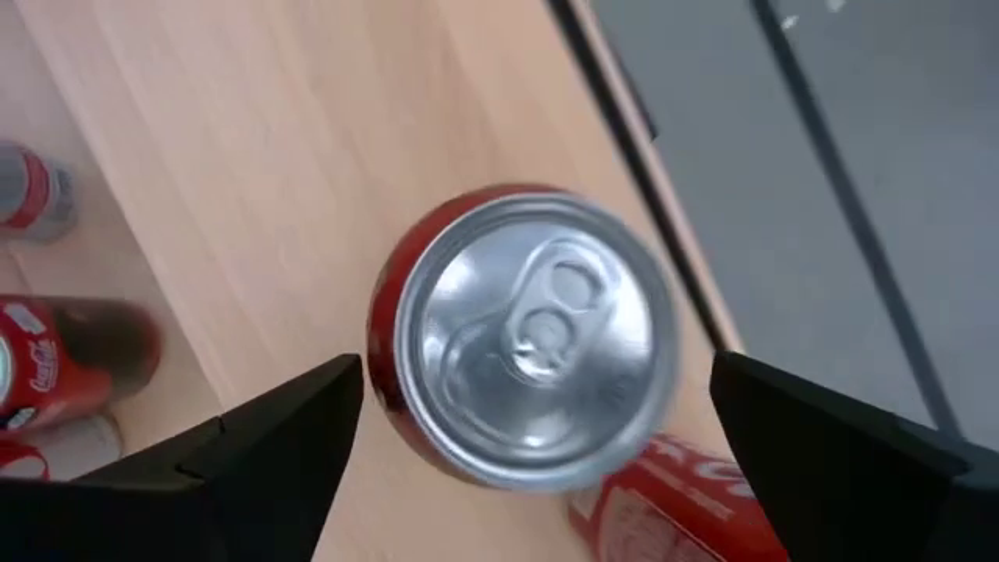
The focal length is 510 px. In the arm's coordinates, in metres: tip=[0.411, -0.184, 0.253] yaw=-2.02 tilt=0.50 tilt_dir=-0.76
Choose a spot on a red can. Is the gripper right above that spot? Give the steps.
Red can: pixel (523, 337)
Where the gripper would land: (543, 369)
Offset right in the image ≈ -0.005 m
Offset up in the image ≈ 0.006 m
Image right, in the arm's axes = (cos(yaw), sin(yaw)) = (cos(-2.02), sin(-2.02)) = (-0.434, -0.901)
Image up, in the arm's axes = (-sin(yaw), cos(yaw)) = (0.901, -0.434)
Move = offset right * image right + offset up * image up = -0.005 * (-0.434, -0.901) + 0.006 * (0.901, -0.434) = (0.008, 0.002) m
Goal = tip + move = (0.411, -0.184) + (0.008, 0.002) = (0.419, -0.182) m
Distance to move = sqrt(0.008^2 + 0.002^2) = 0.008 m
Lined up (within 0.02 m)? 0.008 < 0.02, so yes
